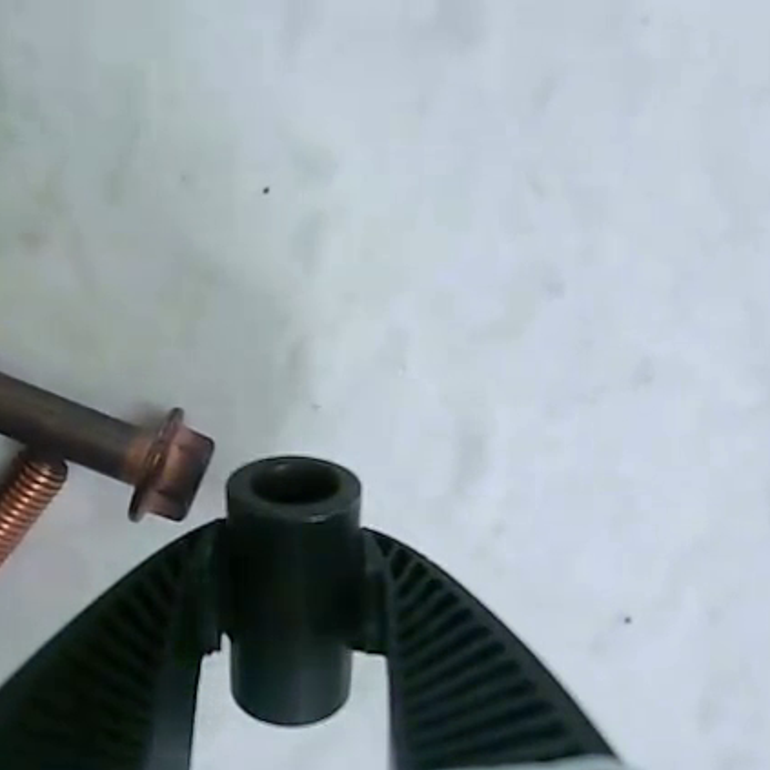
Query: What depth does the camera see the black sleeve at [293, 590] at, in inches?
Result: 4.5 in
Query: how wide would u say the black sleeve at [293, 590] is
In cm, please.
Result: 2.1 cm
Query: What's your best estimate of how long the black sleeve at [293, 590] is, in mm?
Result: 40 mm
